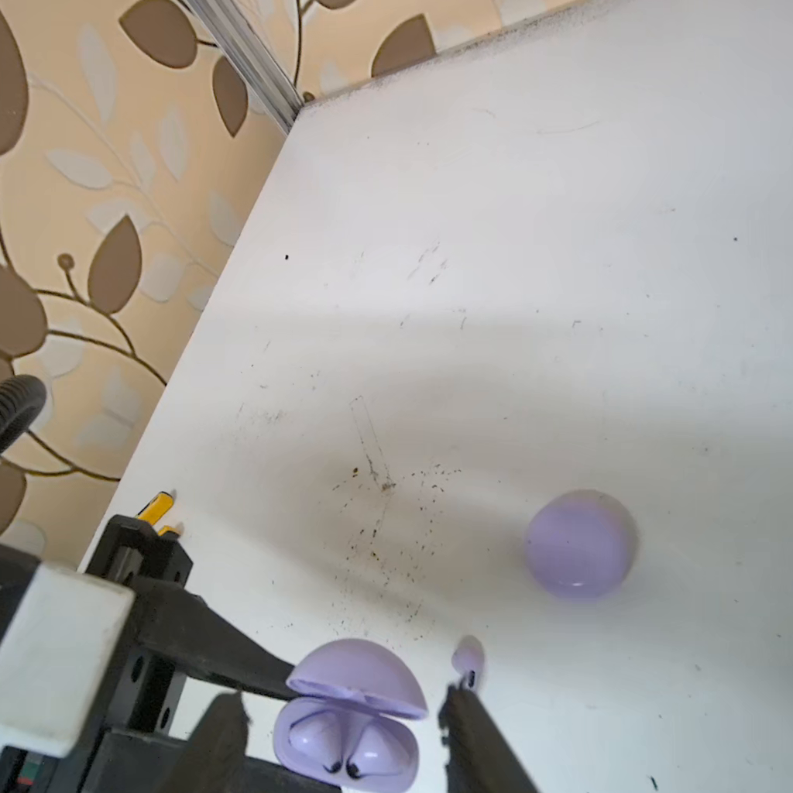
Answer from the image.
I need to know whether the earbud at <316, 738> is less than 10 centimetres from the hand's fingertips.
Yes.
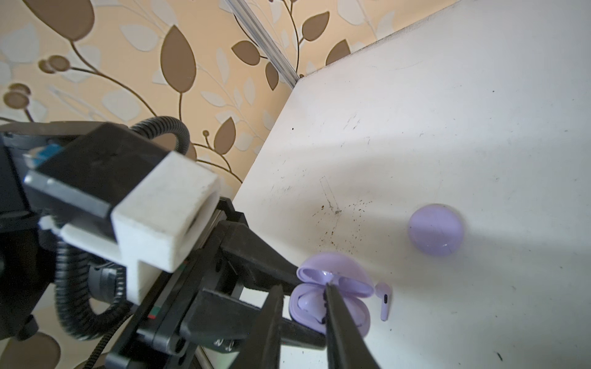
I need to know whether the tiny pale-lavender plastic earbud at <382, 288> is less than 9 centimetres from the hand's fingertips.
No.
